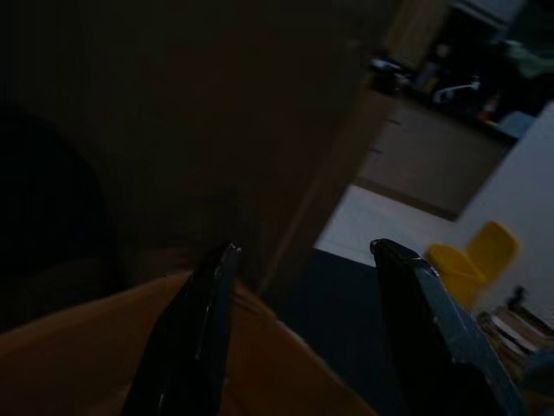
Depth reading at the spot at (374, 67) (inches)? About 17.6 inches
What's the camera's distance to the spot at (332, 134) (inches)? About 19.1 inches
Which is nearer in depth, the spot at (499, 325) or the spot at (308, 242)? The spot at (308, 242)
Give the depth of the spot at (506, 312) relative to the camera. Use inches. About 41.3 inches
